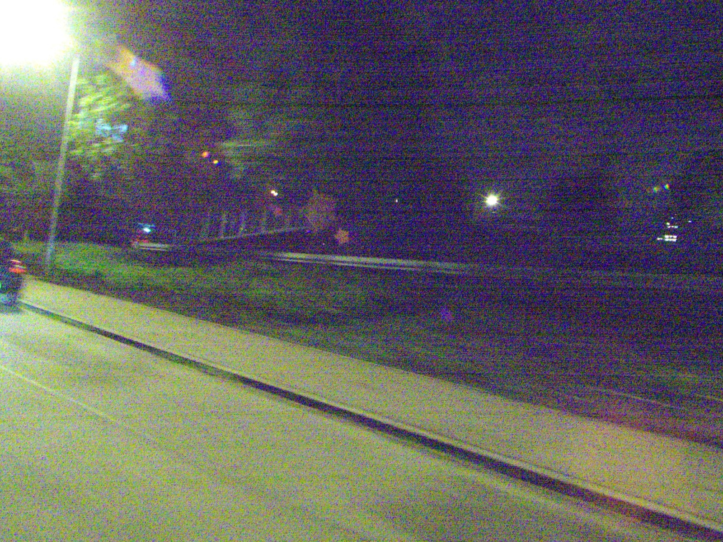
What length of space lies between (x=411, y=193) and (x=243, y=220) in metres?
12.5

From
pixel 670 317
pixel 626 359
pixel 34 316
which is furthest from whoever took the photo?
pixel 34 316

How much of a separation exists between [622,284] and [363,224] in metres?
15.4

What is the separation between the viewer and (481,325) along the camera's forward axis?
9078mm

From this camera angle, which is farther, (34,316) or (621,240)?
(621,240)

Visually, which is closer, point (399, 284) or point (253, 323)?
point (253, 323)

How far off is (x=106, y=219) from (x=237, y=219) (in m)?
23.5

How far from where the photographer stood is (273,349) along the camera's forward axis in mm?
8186

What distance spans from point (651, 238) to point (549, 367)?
13.7 m

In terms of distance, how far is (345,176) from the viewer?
9782 mm

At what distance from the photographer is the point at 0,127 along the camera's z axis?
2143 centimetres

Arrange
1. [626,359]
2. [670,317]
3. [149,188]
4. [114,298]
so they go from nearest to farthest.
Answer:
[626,359] < [670,317] < [114,298] < [149,188]

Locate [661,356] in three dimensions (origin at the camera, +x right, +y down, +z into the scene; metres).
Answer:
(4.68, 1.28, 6.80)

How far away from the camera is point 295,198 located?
2705 cm

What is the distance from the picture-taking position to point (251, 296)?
11.6 metres

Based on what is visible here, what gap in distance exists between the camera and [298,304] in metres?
10.5

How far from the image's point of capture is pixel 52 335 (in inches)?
298

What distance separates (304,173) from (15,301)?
7.06 m

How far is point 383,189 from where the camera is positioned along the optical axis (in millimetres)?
10801

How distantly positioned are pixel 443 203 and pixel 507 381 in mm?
18359

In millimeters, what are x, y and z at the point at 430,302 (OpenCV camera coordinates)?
(1665, 744, 10706)

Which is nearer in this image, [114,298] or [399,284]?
[399,284]

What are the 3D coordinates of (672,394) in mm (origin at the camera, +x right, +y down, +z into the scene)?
(4128, 1579, 5773)
